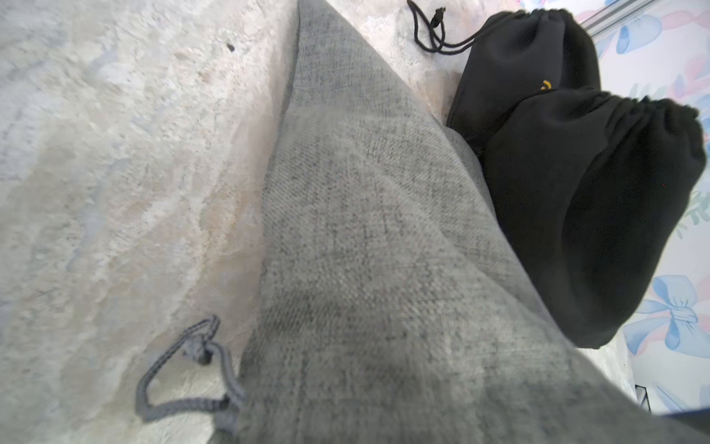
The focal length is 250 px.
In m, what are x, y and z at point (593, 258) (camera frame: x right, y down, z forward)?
(0.188, 0.023, 0.191)

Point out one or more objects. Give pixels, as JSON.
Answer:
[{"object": "grey drawstring pouch", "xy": [365, 230]}]

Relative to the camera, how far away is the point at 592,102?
0.171 meters

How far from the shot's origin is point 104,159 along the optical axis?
0.111m

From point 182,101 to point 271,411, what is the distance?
0.143 meters

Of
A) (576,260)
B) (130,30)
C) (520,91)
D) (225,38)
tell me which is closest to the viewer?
(130,30)

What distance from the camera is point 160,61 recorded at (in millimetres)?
128

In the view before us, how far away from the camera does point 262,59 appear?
0.516ft

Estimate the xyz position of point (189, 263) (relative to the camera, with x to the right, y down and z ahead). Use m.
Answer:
(-0.079, 0.017, 0.123)

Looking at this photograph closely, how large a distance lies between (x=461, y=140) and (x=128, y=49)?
0.236 m

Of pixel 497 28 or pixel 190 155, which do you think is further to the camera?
pixel 497 28

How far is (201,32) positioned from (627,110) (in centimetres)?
26.9

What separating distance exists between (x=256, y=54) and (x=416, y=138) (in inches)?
4.46

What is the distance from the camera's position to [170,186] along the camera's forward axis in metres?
0.123

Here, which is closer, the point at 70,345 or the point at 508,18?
the point at 70,345

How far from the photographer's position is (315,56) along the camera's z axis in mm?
158

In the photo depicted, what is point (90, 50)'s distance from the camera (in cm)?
11.3

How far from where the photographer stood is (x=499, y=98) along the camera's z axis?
0.723 ft
